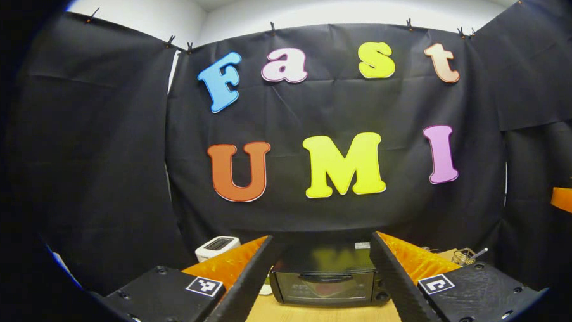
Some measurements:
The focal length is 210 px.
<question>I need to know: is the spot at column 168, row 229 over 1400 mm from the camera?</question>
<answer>No.</answer>
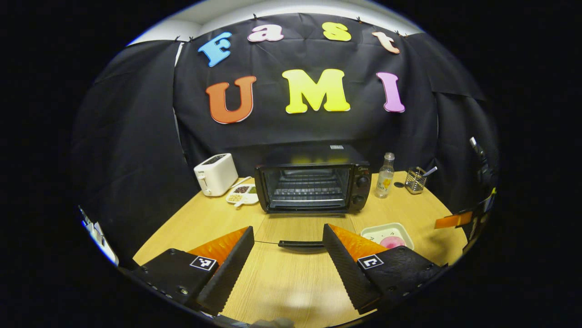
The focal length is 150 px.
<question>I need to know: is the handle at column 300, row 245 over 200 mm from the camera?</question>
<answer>Yes.</answer>
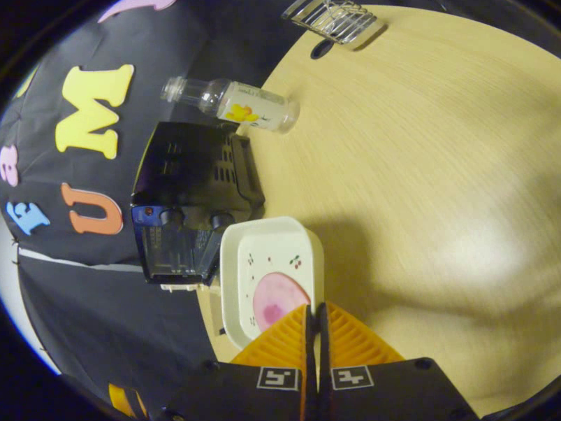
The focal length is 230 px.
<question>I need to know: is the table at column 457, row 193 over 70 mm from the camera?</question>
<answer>Yes.</answer>
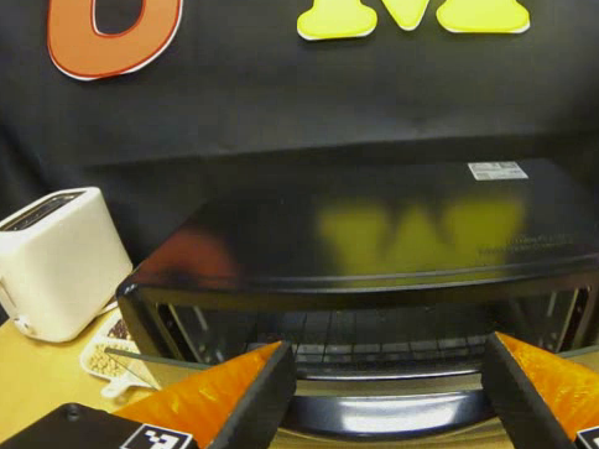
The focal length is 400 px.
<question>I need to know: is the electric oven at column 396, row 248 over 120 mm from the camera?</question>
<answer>Yes.</answer>
